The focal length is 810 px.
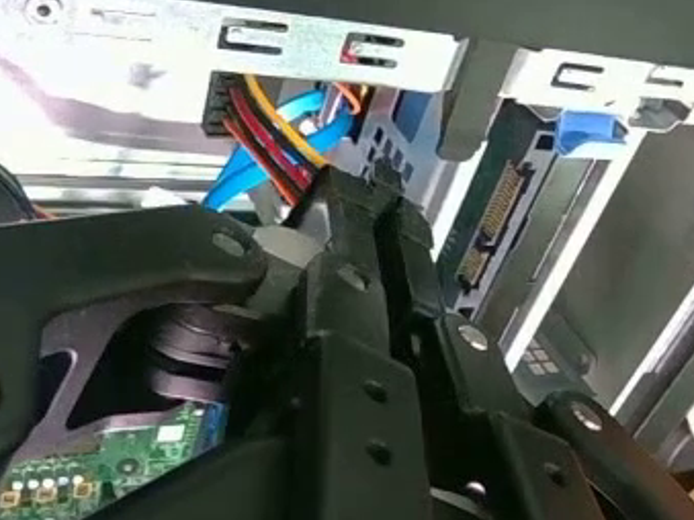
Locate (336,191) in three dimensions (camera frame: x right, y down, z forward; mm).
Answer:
(-2, -13, 151)

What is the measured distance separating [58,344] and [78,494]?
366mm

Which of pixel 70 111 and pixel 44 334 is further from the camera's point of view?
pixel 70 111

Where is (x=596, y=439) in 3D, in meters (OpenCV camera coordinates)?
(0.036, 0.026, 0.120)

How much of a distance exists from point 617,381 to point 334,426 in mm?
198

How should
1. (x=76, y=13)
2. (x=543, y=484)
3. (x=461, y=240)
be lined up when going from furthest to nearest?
(x=461, y=240), (x=76, y=13), (x=543, y=484)

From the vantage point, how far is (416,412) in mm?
96

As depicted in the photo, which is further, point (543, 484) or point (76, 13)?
point (76, 13)

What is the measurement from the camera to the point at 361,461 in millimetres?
82

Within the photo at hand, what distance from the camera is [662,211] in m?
0.264

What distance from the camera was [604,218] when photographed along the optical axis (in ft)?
0.957

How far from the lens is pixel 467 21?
5.61 inches

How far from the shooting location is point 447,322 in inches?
5.23

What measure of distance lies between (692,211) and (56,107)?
227mm

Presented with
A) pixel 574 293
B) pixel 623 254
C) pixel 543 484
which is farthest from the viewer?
pixel 574 293

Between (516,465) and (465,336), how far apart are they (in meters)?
0.037

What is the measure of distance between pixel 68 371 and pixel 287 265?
1.63 inches

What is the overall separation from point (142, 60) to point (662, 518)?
3.96 inches

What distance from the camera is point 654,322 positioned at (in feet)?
0.817

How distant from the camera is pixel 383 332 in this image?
0.376 feet

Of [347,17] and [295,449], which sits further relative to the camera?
[347,17]

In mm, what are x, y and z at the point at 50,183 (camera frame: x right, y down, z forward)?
(-120, -31, 323)

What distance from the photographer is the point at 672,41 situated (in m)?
0.163
